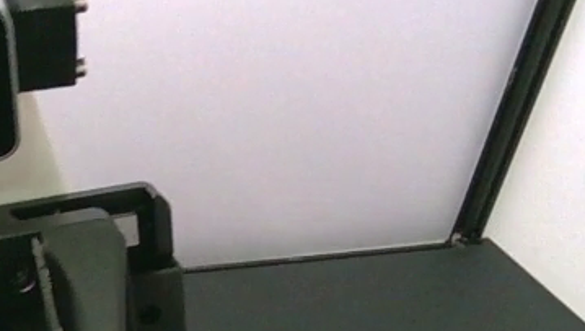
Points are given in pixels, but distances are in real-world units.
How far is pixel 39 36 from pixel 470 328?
73.8 cm

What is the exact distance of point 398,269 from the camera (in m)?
0.895

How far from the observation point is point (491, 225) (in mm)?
1025

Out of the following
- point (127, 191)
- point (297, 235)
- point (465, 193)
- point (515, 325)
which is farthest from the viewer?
point (465, 193)

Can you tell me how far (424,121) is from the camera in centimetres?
92.6

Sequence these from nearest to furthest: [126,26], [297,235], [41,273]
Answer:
[41,273]
[126,26]
[297,235]

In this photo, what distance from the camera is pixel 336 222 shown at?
94.1cm

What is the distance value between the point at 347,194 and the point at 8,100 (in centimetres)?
79.3

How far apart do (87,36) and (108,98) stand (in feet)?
0.227

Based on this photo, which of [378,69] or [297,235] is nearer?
[378,69]

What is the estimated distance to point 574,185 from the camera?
35.30 inches

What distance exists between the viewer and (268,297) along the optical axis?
79.0 centimetres

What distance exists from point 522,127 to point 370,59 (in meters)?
0.244

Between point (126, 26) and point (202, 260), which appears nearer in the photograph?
point (126, 26)

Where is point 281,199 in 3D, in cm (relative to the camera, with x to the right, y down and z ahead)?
(-1.6, 4.3, 88.7)

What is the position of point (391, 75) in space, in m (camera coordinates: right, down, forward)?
(0.111, -0.102, 0.874)

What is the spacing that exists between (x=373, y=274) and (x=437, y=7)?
313 mm

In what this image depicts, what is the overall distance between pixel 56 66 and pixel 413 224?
877 mm

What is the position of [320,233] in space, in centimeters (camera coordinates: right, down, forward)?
(3.4, 9.0, 93.5)

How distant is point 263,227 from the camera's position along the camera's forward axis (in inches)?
35.17

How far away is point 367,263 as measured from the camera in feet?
2.925

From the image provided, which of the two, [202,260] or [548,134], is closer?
[202,260]

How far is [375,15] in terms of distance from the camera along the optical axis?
0.827 meters
